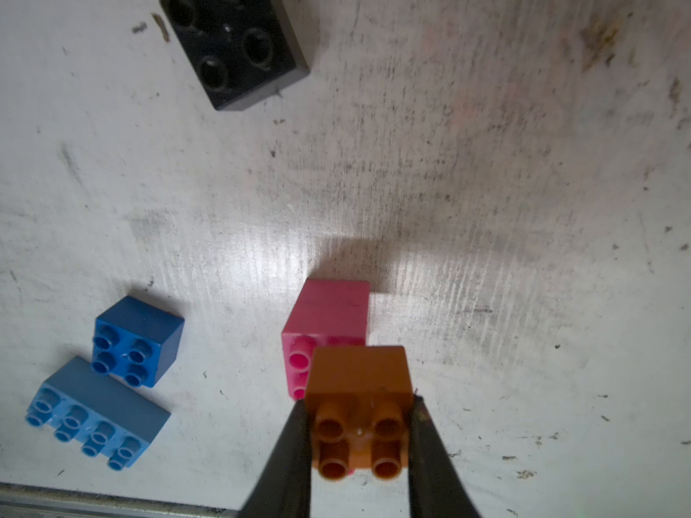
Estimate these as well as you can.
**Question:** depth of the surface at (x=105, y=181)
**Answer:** Approximately 13.4 cm.

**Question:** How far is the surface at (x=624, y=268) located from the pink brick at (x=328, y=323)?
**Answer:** Approximately 13.7 cm.

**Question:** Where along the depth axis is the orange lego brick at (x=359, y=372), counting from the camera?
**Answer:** Approximately 9.7 cm.

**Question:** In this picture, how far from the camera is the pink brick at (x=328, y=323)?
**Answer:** Approximately 11.4 cm.

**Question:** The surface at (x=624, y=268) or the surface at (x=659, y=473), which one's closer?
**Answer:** The surface at (x=624, y=268).

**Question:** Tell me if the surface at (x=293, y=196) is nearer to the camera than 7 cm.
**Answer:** Nope.

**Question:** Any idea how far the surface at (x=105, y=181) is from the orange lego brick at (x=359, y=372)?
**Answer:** Approximately 13.6 cm.

